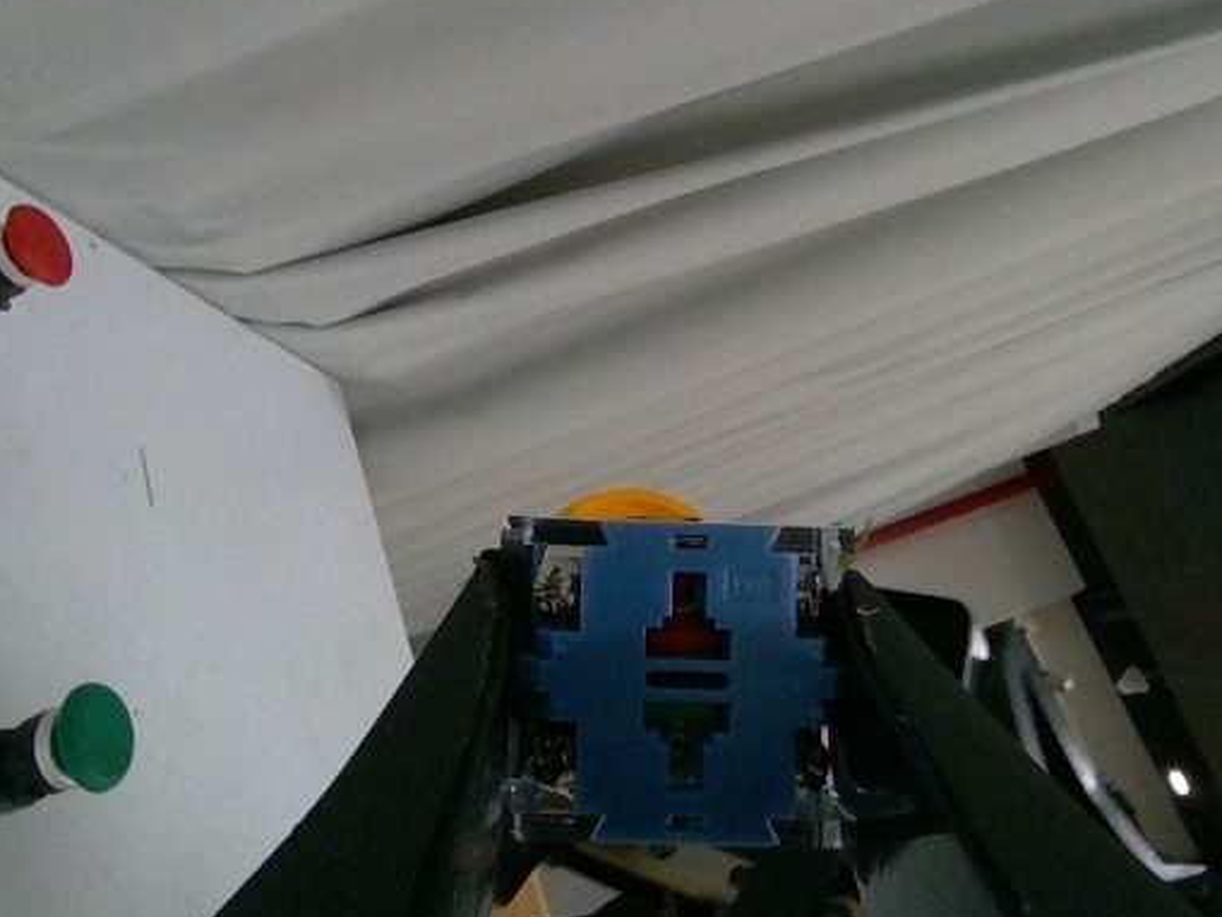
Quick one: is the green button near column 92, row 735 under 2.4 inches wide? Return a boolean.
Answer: true
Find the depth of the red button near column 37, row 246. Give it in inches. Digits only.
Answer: 16.3
